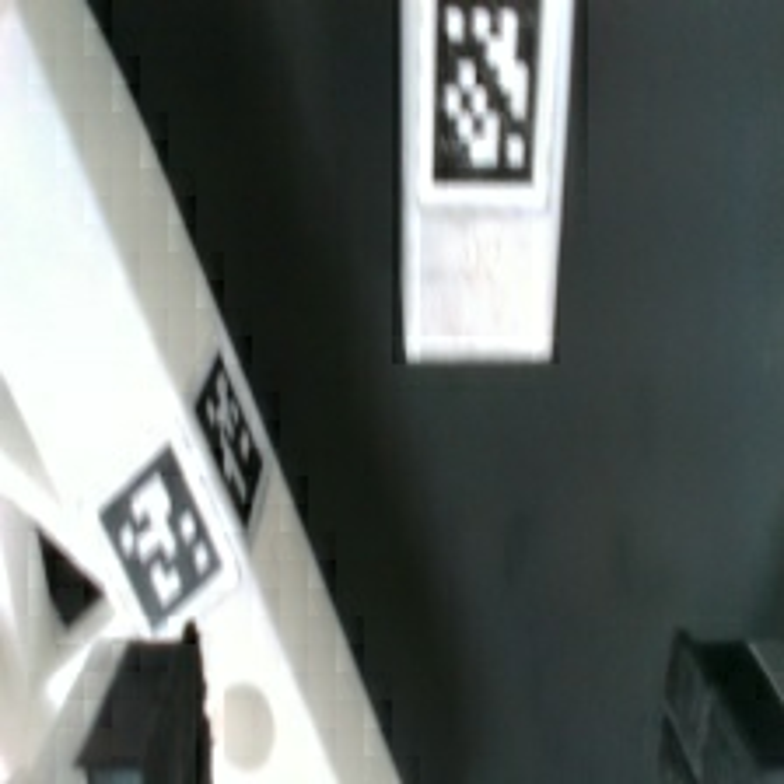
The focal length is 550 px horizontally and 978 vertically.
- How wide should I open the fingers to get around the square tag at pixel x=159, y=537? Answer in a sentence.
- I'd say 1.8 cm.
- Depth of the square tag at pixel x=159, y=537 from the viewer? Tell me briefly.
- 12.1 cm from the camera.
